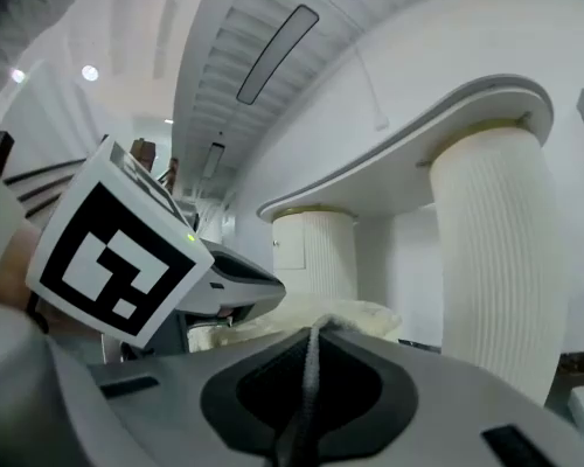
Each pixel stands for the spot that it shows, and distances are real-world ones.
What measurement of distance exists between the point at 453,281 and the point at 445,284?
0.142 ft

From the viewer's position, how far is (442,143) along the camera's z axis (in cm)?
27.5

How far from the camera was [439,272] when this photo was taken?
60.7cm

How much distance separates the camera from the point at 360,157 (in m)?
0.414

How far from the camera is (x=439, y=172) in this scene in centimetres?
29.7

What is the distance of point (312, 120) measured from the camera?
1.590m

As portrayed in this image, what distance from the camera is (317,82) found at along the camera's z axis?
5.358ft

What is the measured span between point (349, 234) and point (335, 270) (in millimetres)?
197

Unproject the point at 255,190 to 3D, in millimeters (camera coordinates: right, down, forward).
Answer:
(-570, -653, 2670)

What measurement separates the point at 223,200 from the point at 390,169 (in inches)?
193.33

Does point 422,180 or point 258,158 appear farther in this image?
point 258,158

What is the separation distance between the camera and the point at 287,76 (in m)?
1.750

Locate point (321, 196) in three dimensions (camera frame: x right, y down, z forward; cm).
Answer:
(10.9, -13.8, 64.0)

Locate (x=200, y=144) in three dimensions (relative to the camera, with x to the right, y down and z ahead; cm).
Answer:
(-176.4, -168.6, 301.4)

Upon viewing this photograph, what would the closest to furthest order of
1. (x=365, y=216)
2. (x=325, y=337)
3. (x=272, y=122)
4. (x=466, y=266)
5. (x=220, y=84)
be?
(x=325, y=337) → (x=466, y=266) → (x=365, y=216) → (x=220, y=84) → (x=272, y=122)

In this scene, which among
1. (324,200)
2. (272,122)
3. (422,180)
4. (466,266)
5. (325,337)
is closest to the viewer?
(325,337)

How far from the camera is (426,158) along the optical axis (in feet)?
1.136

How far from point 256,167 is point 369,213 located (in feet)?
7.837

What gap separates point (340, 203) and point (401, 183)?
261 mm

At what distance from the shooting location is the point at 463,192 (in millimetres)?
236

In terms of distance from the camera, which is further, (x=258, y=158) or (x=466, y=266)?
(x=258, y=158)

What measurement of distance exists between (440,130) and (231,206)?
3926mm

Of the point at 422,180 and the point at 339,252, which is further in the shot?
the point at 339,252
